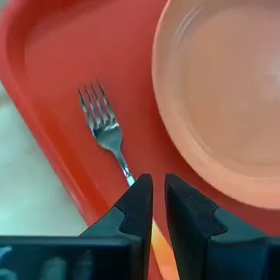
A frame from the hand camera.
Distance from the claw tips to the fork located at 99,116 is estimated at 14.1 centimeters.
